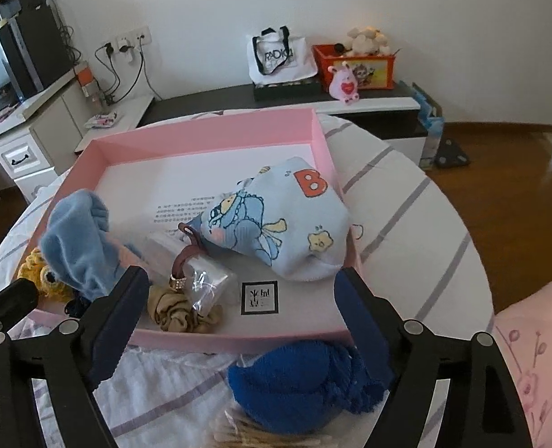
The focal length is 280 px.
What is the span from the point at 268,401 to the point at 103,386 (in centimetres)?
12.8

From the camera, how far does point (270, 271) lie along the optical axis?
0.676 ft

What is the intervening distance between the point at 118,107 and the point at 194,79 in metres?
0.40

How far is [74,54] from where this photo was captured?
873 millimetres

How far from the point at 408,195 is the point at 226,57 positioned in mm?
1128

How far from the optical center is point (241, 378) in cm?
12.3

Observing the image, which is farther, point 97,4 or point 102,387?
point 97,4

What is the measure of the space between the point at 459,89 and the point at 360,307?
1746 mm

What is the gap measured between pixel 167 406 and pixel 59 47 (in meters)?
1.40

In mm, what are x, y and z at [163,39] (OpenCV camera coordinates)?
(-470, -803, 942)

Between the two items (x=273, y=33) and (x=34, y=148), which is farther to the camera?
(x=273, y=33)

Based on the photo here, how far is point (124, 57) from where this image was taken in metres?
0.96

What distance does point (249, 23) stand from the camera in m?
0.94

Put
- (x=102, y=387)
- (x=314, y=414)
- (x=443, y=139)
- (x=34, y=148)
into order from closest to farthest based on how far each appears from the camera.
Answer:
(x=314, y=414) → (x=102, y=387) → (x=34, y=148) → (x=443, y=139)

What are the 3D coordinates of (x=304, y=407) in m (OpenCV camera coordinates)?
(0.016, 0.087, 0.111)

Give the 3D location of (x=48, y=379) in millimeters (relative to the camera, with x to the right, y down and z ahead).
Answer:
(-53, 41, 43)

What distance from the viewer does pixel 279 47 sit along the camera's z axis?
946mm

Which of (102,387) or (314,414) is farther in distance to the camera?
(102,387)

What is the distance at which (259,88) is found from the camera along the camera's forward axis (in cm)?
102.8

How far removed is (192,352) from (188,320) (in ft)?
0.09

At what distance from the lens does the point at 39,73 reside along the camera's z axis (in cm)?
68.3

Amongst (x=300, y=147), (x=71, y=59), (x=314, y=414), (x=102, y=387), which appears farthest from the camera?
(x=71, y=59)

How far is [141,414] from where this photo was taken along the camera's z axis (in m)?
0.14
